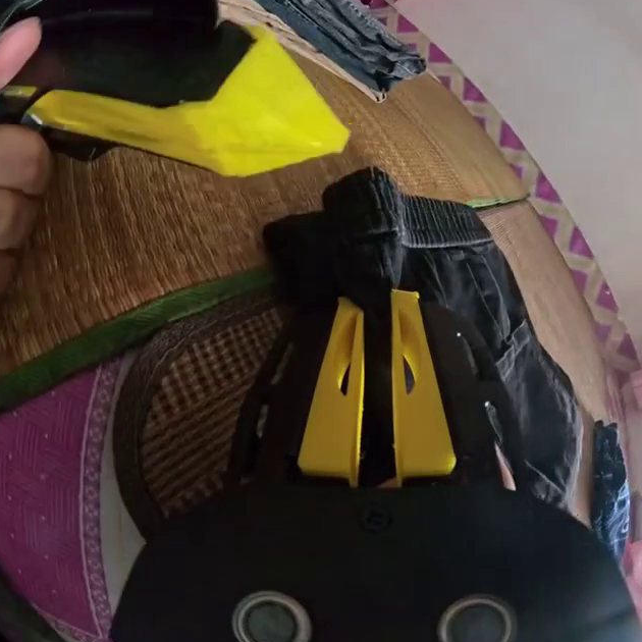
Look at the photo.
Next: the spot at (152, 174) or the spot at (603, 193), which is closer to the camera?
the spot at (152, 174)
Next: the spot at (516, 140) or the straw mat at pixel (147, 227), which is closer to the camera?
the straw mat at pixel (147, 227)
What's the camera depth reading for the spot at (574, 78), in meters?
1.45 meters
